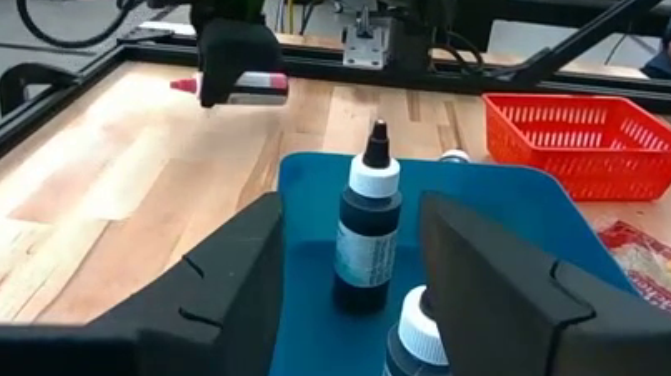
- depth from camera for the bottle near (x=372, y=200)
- I'd estimate 0.297 m.
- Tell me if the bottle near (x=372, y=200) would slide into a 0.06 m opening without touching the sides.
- Yes.
